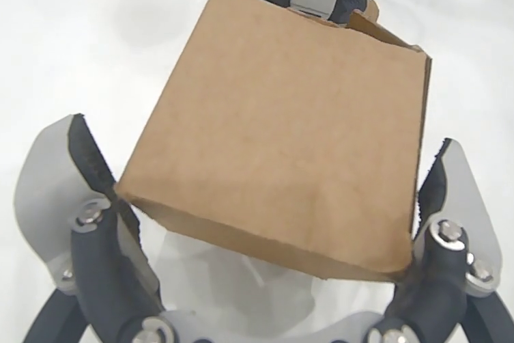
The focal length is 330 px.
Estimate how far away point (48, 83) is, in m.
0.17
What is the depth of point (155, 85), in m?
0.18
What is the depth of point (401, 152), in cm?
10.4
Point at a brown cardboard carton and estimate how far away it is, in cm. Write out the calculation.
Location: (295, 79)
Endpoints: (166, 84), (416, 182)
Span in pixels = √((416 − 166)² + (182 − 84)²) = 269 px
Physical span ≈ 8.6 cm
Distance from the camera = focal length × physical span / span in pixels = 330 × 8.6 / 269 = 10.6 cm
